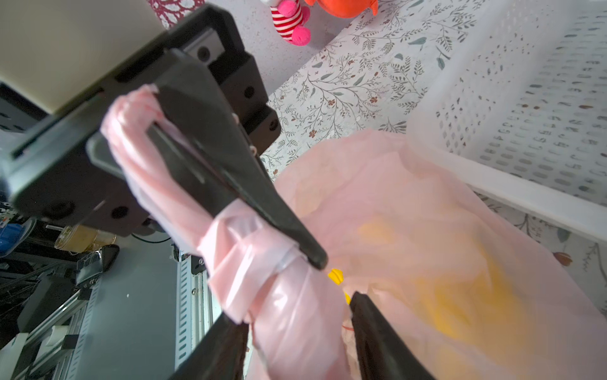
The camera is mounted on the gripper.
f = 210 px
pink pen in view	no
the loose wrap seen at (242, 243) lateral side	left
